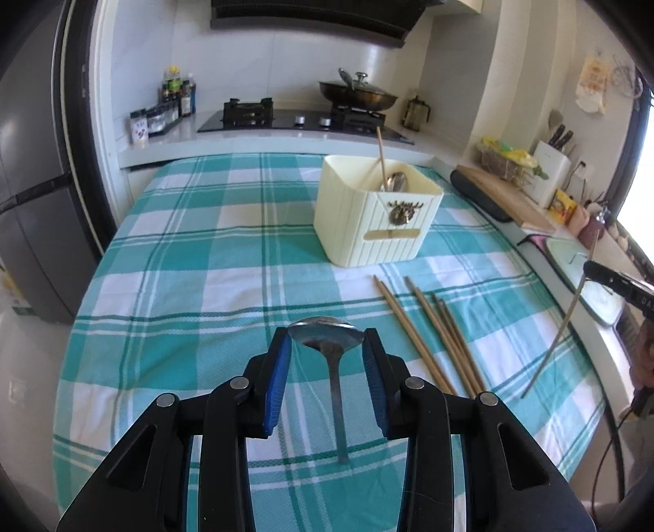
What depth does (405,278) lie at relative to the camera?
14.43 inches

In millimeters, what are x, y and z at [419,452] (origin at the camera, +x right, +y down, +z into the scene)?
(23, 43, 46)

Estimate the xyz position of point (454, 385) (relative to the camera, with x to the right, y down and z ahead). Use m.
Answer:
(0.151, 0.134, 0.245)

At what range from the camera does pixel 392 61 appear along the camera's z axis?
3.005 ft

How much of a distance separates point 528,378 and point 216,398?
0.400 metres

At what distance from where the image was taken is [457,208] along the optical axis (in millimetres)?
591

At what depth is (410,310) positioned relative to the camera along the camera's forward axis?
0.323 meters

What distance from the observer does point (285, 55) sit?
32.48 inches

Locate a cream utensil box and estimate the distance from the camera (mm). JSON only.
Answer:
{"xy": [376, 213], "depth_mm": 304}

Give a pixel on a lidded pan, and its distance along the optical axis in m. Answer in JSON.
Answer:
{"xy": [358, 96], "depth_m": 0.722}

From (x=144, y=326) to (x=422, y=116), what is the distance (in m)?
1.341

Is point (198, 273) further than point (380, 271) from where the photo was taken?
No

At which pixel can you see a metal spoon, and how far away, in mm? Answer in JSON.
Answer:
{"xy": [327, 338], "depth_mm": 128}

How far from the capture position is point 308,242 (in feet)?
1.291

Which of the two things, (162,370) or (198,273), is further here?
(198,273)

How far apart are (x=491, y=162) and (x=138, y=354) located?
112.7 cm

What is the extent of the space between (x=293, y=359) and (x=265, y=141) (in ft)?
1.942

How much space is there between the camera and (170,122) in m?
0.670

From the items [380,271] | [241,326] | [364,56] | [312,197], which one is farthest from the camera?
[364,56]

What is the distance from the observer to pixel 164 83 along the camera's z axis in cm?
65.9

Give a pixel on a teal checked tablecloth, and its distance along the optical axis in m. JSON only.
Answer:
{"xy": [204, 266], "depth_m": 0.324}
